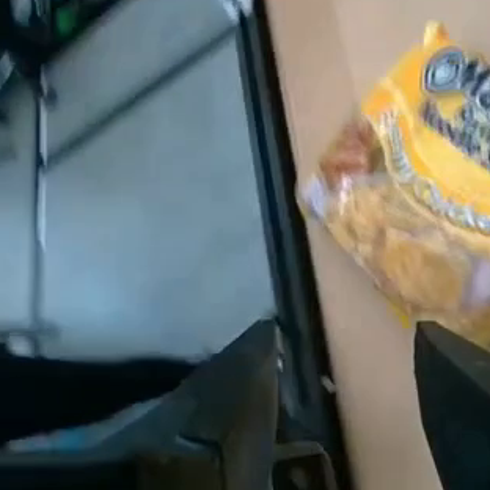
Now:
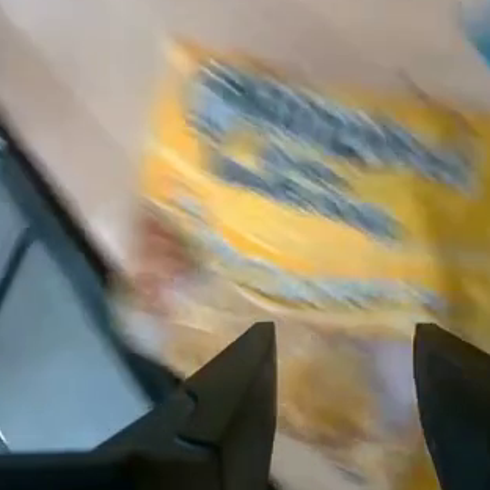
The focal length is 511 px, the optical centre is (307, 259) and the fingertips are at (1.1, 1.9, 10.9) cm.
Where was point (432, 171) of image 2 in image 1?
out of view
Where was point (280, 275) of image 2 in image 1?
[434, 192]
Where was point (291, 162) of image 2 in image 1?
[476, 123]
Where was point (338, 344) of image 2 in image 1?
[454, 248]
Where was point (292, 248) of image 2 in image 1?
[450, 178]
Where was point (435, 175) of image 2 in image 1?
out of view
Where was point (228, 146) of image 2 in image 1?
[439, 100]
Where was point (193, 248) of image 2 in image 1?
[381, 156]
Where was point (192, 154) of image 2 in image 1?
[410, 98]
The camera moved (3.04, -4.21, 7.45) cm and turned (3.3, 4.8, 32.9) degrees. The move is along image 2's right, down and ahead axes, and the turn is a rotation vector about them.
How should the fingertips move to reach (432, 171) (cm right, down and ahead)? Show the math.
Same point in image 1: out of view, so can't triangulate
Depth ≈ 12.6 cm
Right of the camera = (x − centre x) × depth / focal length = (432 − 307) × 12.6 / 511 = 3.1 cm
Down from the camera = (y − centre y) × depth / focal length = (171 − 259) × 12.6 / 511 = -2.2 cm
Offset = (right, down, depth) − fingertips = (3.1, -2.2, 12.6) − (1.1, 1.9, 10.9) = (2.0, -4.1, 1.7) cm
Between the fingers? no
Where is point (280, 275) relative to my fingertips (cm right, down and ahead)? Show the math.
Same point in image 1: (434, 192)
Lens distortion: small
With the camera's turn undone = (434, 192) rotated by (-3.3, -4.8, -32.9) degrees = (344, 176)
Shift in y = 176 − 275 = -99 px
Pixels from centre = 176 − 259 = -83 px
Depth = (focal length × move down − pixels from centre × move ahead) / shift = (511 × (-4.21) − (-83) × 7.45) / (-99) = (-2151.31 − (-618.35)) / (-99) = -1532.96 / (-99) = 15.5 cm
Right of the camera = (x − centre x) × depth / focal length = (280 − 307) × 15.5 / 511 = -0.8 cm
Down from the camera = (y − centre y) × depth / focal length = (275 − 259) × 15.5 / 511 = 0.5 cm
Offset = (right, down, depth) − fingertips = (-0.8, 0.5, 15.5) − (1.1, 1.9, 10.9) = (-1.9, -1.4, 4.6) cm
Between the fingers? no
